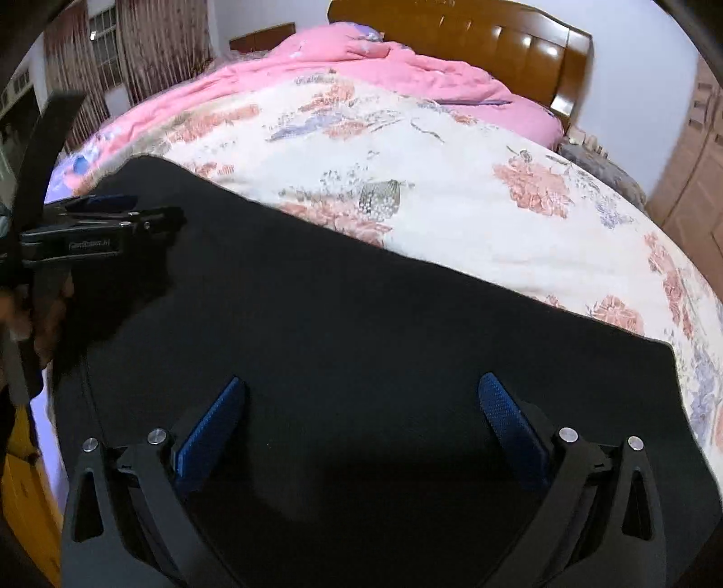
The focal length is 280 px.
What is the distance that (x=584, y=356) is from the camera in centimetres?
9.8

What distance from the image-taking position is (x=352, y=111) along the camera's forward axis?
1.091ft

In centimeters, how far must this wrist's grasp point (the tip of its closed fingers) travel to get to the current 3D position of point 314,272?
5.7

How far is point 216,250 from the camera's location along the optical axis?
15.0cm

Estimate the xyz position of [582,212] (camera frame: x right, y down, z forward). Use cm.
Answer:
(21.2, -8.4, 20.0)

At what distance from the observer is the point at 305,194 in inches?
7.85

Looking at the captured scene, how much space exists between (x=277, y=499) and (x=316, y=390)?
0.05m

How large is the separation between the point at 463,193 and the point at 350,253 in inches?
4.88

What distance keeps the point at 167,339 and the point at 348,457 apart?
0.11 m

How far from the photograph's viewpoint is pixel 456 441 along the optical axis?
92 mm

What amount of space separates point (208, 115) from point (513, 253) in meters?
0.50

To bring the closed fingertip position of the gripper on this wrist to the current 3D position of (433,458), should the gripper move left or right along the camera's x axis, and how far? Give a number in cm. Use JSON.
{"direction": "right", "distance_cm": 2.4}

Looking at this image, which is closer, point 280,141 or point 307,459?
point 307,459

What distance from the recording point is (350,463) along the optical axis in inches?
3.56

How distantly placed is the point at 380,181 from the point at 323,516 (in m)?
0.22

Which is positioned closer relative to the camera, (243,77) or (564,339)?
(564,339)

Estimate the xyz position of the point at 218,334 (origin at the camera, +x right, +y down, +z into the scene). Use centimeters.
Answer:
(-7.0, 1.7, 12.0)

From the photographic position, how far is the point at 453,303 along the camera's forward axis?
0.12m

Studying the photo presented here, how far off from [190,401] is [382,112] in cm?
38.0

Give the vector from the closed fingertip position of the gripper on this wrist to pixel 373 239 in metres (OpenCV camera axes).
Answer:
(0.004, -0.073, 0.039)

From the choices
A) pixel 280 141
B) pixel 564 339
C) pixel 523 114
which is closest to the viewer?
pixel 564 339

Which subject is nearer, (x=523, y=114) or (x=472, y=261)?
(x=472, y=261)

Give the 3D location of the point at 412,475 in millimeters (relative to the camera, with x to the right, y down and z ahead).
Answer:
(17, 64, 87)

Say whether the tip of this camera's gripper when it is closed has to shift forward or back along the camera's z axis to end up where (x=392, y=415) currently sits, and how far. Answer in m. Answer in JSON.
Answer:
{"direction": "back", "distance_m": 0.030}

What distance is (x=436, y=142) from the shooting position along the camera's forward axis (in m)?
0.26

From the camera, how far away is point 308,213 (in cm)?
18.3

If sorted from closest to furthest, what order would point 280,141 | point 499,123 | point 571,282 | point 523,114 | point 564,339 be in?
point 564,339, point 571,282, point 280,141, point 499,123, point 523,114
